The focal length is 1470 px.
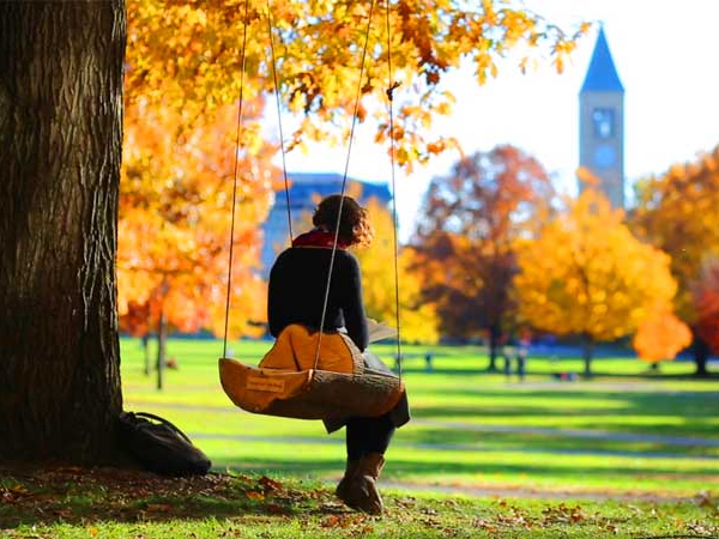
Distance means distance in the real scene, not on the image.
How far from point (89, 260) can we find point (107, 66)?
3.97 ft

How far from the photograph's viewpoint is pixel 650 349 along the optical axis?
61875 mm

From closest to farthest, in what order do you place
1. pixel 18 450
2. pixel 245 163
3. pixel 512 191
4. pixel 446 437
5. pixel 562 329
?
pixel 18 450, pixel 446 437, pixel 245 163, pixel 562 329, pixel 512 191

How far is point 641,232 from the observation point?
7144 cm

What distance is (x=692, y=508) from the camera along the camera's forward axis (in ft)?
42.5

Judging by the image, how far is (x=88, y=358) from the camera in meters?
8.98

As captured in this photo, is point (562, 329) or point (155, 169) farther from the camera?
point (562, 329)

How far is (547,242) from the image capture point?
61719mm

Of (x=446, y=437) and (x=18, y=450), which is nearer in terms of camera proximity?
(x=18, y=450)

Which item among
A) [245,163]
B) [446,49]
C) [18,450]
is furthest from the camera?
[245,163]

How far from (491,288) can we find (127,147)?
155 feet

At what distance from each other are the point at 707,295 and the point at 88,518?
184 ft

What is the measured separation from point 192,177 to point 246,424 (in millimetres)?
7454

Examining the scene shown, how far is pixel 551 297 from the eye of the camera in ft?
200

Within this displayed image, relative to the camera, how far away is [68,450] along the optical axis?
29.3 feet

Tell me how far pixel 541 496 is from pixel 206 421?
1325cm

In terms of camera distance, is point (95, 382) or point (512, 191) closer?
point (95, 382)

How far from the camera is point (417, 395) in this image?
1670 inches

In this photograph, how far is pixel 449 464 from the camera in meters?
20.3

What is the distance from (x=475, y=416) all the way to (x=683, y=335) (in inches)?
1201

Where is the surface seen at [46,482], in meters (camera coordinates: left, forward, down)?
(1.80, 8.46, 1.22)

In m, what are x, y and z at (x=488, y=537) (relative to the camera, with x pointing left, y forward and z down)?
(-0.67, 7.62, 1.39)

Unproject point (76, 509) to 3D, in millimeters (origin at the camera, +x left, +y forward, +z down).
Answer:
(1529, 7945, 1296)
